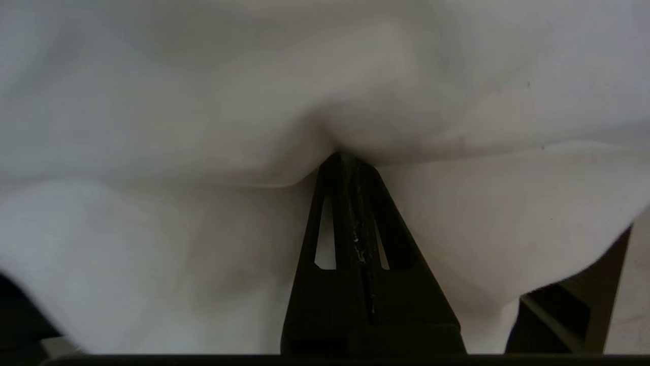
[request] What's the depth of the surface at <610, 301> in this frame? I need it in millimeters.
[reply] The camera is 275 millimeters from the surface at <610, 301>.
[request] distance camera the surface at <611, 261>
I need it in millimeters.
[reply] It's about 267 millimeters away.
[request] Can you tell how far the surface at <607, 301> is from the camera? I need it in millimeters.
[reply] That's 278 millimeters.
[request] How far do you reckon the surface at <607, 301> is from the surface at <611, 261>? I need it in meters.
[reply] I get 0.039 meters.
